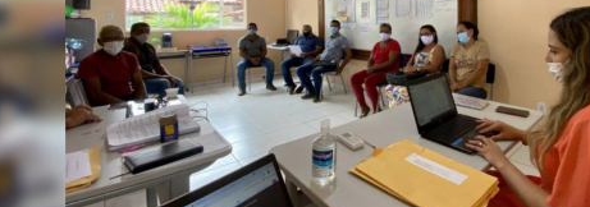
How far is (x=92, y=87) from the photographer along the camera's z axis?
9.47ft

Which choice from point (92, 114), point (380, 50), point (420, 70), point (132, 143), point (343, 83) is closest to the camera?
point (132, 143)

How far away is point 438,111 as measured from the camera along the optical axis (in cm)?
156

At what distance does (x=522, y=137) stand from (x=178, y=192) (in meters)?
1.38

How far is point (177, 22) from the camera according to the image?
6144 mm

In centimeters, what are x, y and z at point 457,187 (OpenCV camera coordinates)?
(45, 23, 100)

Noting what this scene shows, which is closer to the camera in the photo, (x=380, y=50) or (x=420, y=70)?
(x=420, y=70)

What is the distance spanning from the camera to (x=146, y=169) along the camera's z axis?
1332 millimetres

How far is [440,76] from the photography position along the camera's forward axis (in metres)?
1.66

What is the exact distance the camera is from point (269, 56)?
687 centimetres

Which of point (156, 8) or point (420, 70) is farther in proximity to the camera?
point (156, 8)

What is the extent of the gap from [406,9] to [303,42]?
1930 millimetres

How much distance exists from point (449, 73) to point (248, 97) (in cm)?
275

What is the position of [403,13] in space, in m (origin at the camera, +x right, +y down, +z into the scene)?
(1.25, -1.04, 4.10)

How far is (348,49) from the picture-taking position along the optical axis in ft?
16.7

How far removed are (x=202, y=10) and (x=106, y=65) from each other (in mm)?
3472

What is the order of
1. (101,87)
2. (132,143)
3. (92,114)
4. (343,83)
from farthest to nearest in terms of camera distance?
1. (343,83)
2. (101,87)
3. (92,114)
4. (132,143)

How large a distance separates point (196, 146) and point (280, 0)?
572 cm

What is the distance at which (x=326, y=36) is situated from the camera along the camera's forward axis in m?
5.74

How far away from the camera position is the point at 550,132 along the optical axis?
106 cm

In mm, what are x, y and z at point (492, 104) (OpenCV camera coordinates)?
(1069, 9, 1896)

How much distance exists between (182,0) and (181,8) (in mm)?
129

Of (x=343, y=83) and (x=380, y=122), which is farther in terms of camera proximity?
(x=343, y=83)
